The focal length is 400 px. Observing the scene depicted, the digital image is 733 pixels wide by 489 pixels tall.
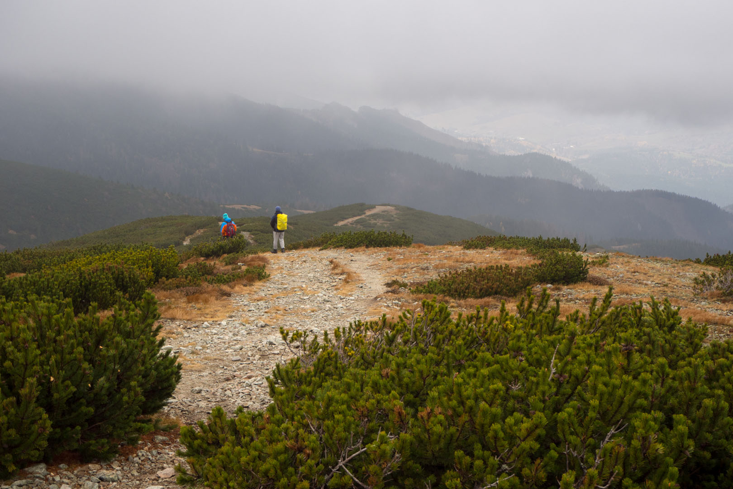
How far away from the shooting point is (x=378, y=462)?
102 inches

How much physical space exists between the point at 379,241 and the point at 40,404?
71.3 feet

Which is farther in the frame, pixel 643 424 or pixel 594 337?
pixel 594 337

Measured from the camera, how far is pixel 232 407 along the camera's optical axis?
5.54 meters

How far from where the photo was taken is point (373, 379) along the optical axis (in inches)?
134

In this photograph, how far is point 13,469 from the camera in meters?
3.14

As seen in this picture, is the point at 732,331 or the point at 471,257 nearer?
the point at 732,331

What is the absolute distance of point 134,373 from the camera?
4164mm

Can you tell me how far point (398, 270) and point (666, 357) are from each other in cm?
1324

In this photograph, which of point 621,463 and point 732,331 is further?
point 732,331

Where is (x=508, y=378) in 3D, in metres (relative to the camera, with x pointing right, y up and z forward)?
(1.14, -1.07, 3.19)

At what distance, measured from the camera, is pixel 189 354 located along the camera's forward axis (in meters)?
7.81

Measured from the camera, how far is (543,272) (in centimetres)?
1374

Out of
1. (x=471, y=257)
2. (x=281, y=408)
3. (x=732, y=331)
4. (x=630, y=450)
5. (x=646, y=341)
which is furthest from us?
(x=471, y=257)

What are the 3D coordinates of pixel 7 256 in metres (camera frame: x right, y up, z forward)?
(-15.32, -0.49, 16.98)

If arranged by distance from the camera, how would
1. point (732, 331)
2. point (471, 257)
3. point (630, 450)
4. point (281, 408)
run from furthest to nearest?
point (471, 257), point (732, 331), point (281, 408), point (630, 450)

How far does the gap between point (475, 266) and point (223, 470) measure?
15.0 m

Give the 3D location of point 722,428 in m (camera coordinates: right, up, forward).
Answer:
(2.34, -1.20, 2.61)

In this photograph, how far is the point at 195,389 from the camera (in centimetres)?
614

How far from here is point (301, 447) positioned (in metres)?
2.80

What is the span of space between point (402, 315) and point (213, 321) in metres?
6.12

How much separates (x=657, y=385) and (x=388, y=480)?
2.05m

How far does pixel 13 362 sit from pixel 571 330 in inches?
203
